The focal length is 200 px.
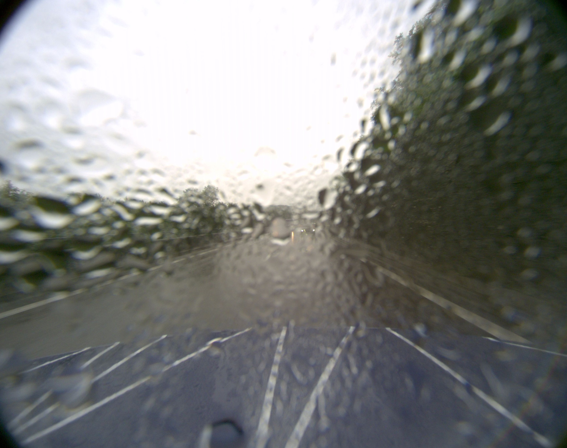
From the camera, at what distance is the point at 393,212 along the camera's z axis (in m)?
9.34

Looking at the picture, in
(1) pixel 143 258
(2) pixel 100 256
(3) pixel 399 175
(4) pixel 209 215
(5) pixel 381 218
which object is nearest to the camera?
(2) pixel 100 256

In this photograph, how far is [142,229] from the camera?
20.2 metres

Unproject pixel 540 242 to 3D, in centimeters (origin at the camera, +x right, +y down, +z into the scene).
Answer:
(450, 33, 347)

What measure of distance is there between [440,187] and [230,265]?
803 cm

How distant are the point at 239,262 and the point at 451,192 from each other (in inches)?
315

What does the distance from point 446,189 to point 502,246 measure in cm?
258

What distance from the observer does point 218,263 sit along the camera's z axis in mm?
8829

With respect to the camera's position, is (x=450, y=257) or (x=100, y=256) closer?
(x=450, y=257)

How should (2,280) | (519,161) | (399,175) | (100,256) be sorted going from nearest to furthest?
(519,161)
(2,280)
(100,256)
(399,175)

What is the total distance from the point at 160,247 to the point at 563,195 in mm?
13030

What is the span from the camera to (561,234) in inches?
127

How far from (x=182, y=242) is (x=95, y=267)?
5.23 metres

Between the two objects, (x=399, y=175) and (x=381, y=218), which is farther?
(x=381, y=218)

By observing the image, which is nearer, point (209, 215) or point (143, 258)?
point (143, 258)

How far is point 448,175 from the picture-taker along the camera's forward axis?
246 inches

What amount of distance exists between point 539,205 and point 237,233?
21257 mm

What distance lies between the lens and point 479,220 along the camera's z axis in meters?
4.77

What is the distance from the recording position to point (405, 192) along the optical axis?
8815 millimetres

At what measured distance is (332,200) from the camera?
39082 mm

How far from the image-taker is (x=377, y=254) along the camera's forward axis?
9.16 metres

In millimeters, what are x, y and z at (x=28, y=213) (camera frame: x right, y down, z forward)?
(-14009, -560, 11139)

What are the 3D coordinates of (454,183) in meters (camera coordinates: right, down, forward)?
(5.05, -1.18, 5.89)
